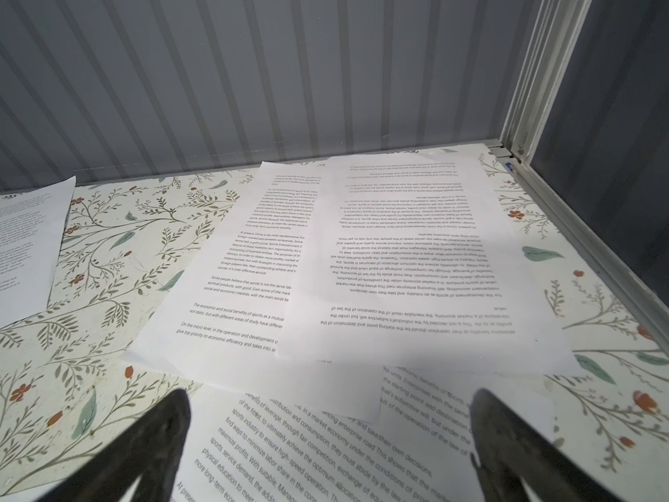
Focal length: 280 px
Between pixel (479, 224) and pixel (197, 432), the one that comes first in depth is pixel (197, 432).
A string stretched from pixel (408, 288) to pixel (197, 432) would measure 18.7 cm.
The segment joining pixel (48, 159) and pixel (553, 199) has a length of 75.4 cm.
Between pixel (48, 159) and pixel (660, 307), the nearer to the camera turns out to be pixel (660, 307).
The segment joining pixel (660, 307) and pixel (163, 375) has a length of 39.3 cm.
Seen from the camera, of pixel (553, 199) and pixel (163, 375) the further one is pixel (553, 199).
